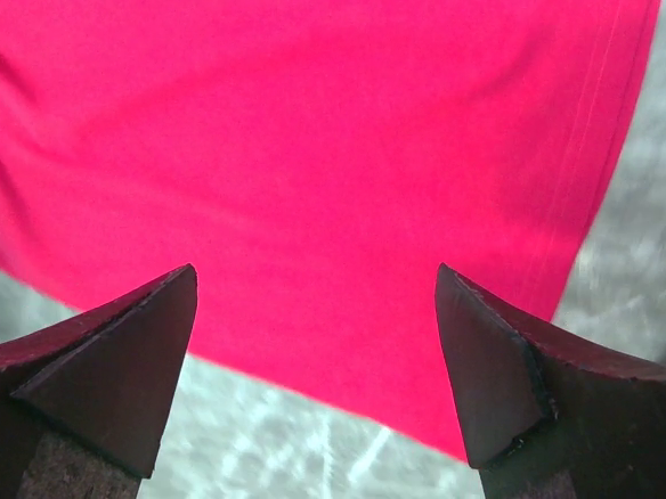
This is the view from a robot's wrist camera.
How far does the TCP still need to travel forward to reach the level of the crimson cloth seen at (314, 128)? Counting only the direction the gripper points, the crimson cloth is ahead of the jaw tips by 14.9cm.
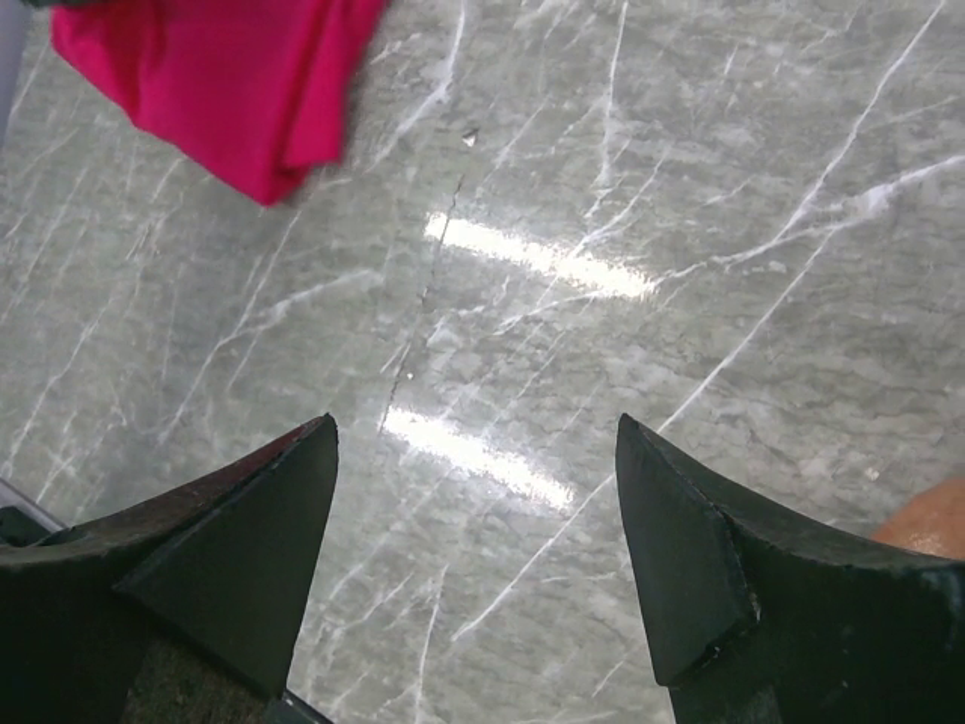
How far does the TCP still need to travel forward to reach the level of the crimson cloth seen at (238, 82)? Counting only the direction the gripper points, the crimson cloth is ahead of the jaw tips by 33.3cm.
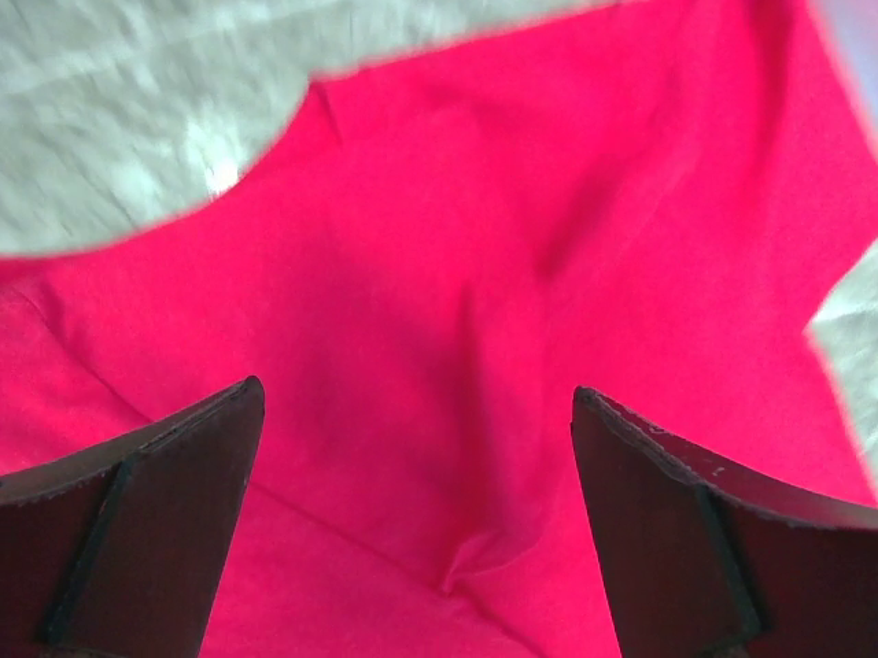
How far does the TCP still need to travel forward to reach the level of the crimson cloth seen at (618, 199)? Counting only the direction the gripper points, the crimson cloth is ahead of the jaw tips by 12.4cm.
